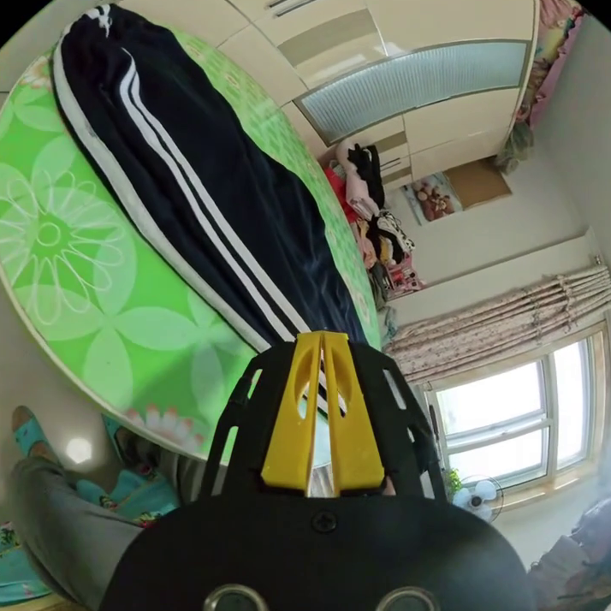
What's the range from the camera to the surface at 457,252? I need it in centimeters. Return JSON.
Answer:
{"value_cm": 233}
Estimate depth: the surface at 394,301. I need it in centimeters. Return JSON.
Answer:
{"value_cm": 255}
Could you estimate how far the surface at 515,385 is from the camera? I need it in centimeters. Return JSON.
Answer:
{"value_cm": 218}
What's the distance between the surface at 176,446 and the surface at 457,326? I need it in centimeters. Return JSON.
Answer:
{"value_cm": 247}
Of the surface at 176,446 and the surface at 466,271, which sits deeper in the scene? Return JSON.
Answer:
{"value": "surface at 466,271"}
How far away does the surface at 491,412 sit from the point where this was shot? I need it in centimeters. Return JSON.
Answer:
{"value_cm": 234}
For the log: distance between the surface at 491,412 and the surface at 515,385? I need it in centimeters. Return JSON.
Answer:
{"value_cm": 48}
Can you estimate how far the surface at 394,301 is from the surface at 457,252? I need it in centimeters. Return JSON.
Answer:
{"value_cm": 92}
